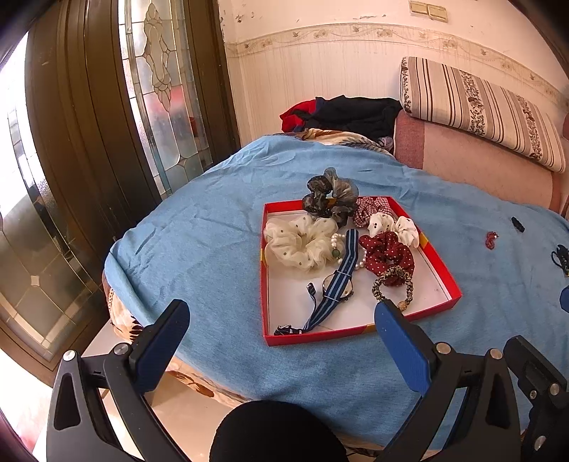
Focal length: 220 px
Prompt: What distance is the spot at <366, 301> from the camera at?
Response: 10.3 inches

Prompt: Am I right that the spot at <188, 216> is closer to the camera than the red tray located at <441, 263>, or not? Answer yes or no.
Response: No

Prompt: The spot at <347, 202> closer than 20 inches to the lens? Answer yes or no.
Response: Yes

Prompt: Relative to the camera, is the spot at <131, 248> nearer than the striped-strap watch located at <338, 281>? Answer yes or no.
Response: No

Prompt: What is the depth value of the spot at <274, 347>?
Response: 9.1 inches

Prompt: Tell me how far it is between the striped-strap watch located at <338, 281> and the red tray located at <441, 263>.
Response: 6.6 inches

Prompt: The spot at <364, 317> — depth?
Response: 9.7 inches

